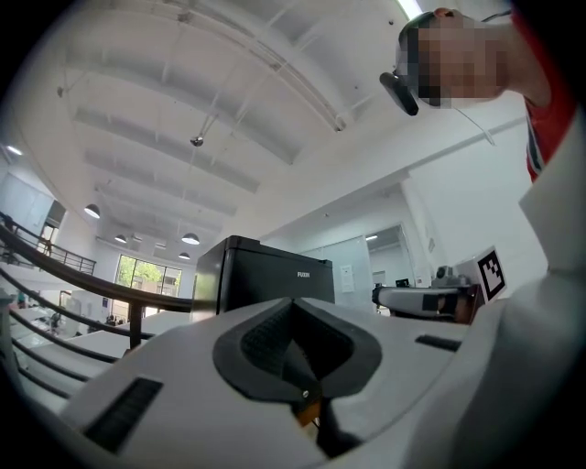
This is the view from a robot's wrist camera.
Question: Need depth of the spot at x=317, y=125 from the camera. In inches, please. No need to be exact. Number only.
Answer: 84

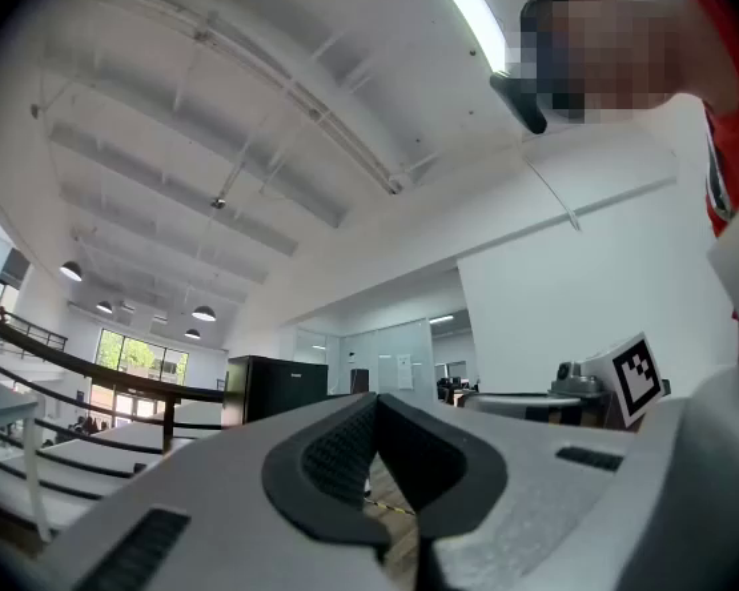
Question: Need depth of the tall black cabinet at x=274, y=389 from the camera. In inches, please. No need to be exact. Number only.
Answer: 32

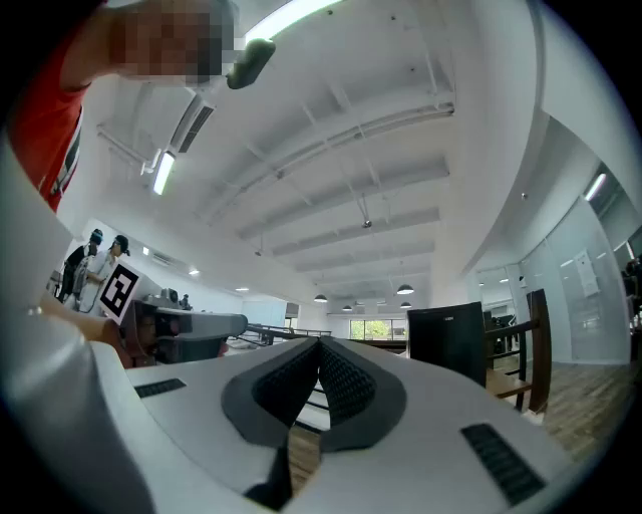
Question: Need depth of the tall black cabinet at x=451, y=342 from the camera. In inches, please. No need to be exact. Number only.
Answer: 22

